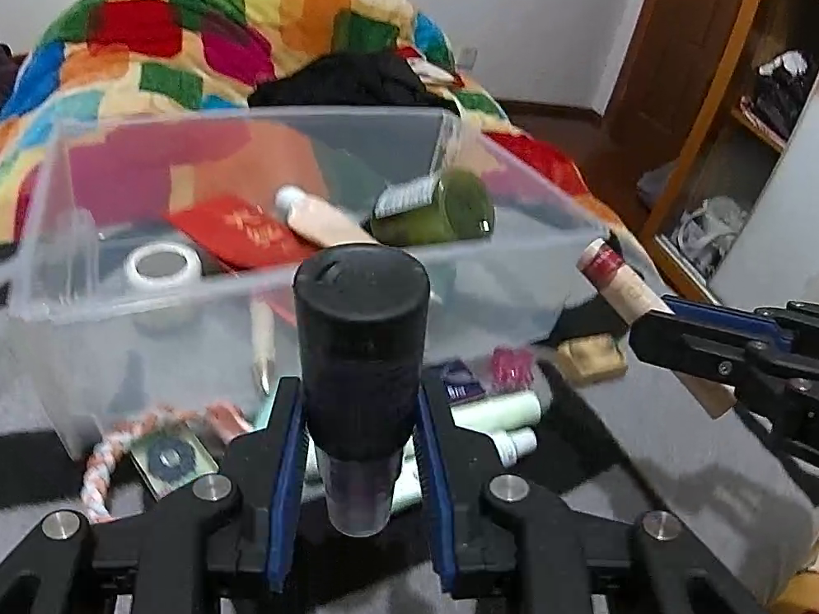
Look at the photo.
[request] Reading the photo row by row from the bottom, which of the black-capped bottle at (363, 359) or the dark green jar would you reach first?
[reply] the black-capped bottle
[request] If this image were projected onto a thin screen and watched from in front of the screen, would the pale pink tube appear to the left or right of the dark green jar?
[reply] left
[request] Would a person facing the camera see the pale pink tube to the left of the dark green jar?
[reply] no
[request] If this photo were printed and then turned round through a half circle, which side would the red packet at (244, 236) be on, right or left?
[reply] right
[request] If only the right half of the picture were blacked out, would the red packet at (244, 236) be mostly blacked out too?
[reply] no
